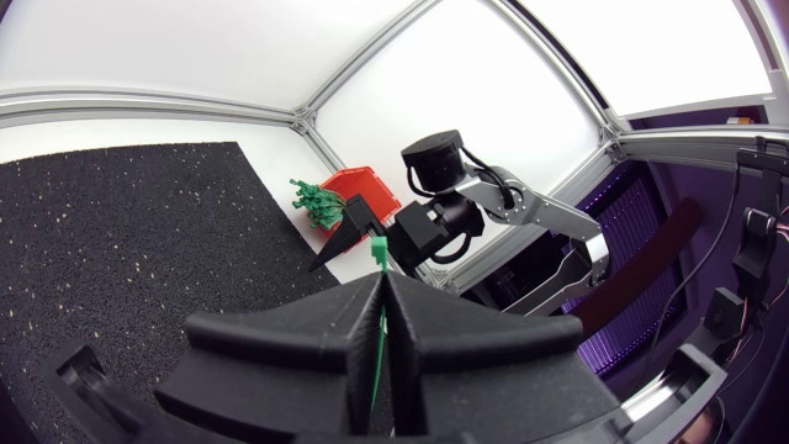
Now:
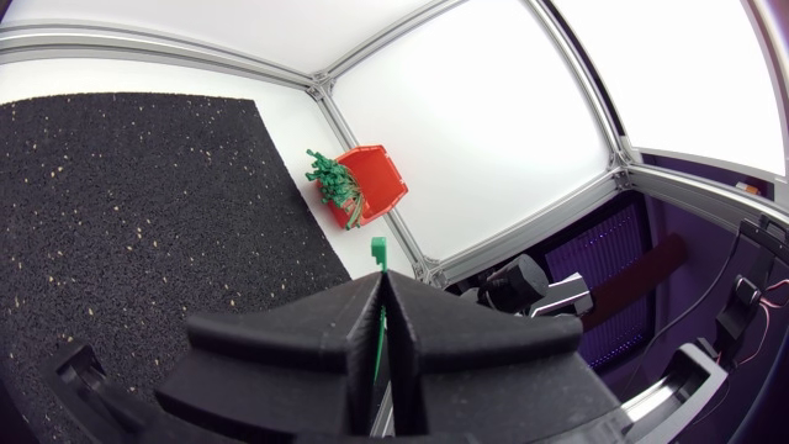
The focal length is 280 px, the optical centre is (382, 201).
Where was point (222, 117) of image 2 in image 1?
[207, 161]
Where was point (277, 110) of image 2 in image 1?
[263, 148]
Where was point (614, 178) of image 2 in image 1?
[607, 152]
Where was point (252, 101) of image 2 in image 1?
[235, 143]
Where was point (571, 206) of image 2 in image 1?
[569, 191]
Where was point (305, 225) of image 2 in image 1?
[298, 251]
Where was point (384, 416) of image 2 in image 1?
hidden
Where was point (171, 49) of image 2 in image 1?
[153, 104]
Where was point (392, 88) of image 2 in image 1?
[371, 110]
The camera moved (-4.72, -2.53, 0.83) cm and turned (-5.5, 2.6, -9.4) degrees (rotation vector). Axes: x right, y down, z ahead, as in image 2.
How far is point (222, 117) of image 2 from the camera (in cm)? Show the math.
Same point in image 1: (207, 161)
Lens distortion: too large to triangulate
Depth by eye ~ 39.2 cm
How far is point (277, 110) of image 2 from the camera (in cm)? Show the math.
Same point in image 1: (263, 148)
Lens distortion: too large to triangulate
Depth by eye ~ 59.5 cm
